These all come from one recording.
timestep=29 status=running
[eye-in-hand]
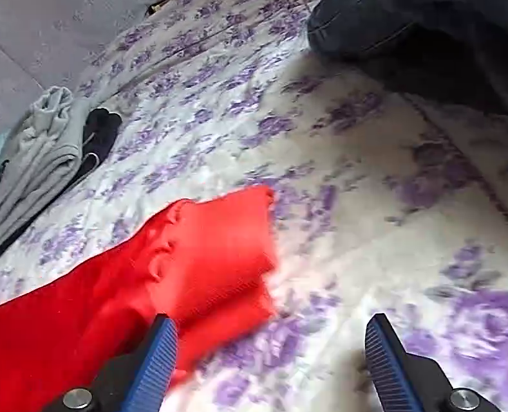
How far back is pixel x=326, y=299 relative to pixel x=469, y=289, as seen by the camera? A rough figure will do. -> 33 millimetres
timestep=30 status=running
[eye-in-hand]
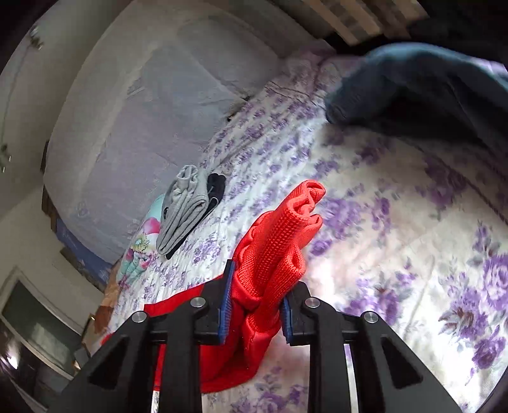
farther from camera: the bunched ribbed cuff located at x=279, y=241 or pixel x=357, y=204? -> Pixel x=357, y=204
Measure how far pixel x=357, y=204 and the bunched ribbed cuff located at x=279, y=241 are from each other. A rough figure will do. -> 108 millimetres
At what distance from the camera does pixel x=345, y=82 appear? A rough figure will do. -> 172 millimetres
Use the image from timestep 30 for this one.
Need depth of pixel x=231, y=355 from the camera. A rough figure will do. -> 114 millimetres
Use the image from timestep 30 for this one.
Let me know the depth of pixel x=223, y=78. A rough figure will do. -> 648 millimetres
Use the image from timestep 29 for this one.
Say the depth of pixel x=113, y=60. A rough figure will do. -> 786 millimetres
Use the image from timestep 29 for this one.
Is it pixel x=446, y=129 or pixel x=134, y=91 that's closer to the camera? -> Pixel x=446, y=129
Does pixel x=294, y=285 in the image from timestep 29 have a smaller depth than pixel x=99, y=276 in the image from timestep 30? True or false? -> True
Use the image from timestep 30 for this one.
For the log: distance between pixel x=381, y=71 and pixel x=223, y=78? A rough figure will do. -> 734 millimetres
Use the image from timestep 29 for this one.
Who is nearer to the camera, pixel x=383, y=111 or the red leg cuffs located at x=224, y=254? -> The red leg cuffs located at x=224, y=254
